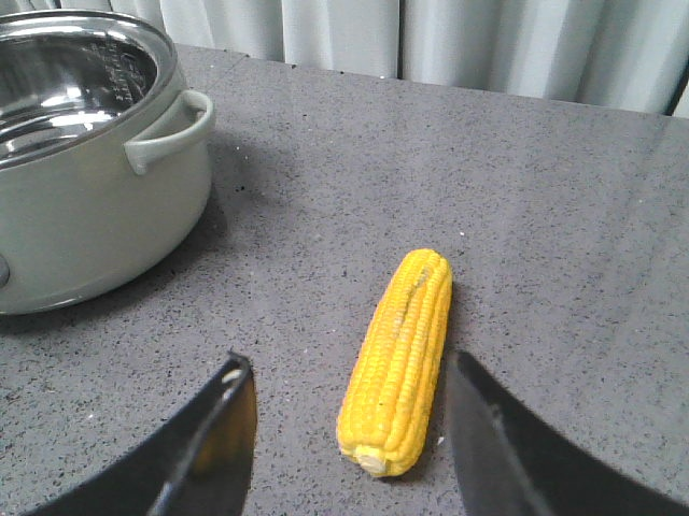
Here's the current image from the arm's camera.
The breadth of the corn at (x=399, y=354) is about 1.9 inches.
Relative to the camera, the pot at (x=96, y=204) sits at a depth of 13.1 inches.
